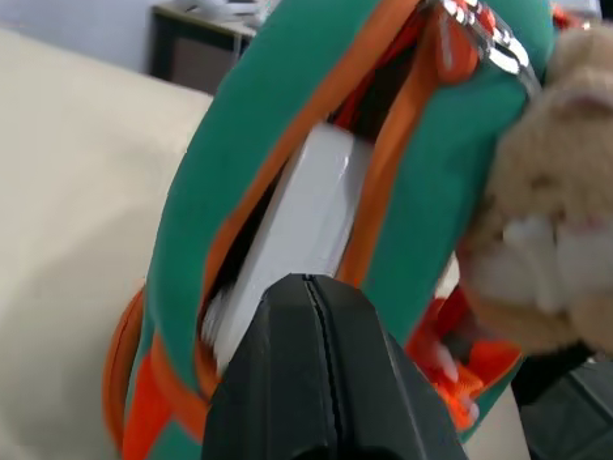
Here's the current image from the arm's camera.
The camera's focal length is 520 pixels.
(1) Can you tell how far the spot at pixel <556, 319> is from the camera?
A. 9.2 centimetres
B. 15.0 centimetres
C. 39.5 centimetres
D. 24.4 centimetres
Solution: B. 15.0 centimetres
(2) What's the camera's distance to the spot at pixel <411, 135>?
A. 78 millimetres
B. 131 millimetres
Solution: B. 131 millimetres
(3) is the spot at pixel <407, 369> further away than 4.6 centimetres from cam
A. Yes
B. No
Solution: A. Yes
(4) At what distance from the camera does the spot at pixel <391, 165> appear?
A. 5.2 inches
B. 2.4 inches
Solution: A. 5.2 inches
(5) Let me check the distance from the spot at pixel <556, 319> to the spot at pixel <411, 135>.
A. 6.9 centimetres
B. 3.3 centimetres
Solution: A. 6.9 centimetres
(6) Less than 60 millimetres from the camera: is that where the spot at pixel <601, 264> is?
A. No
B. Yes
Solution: A. No
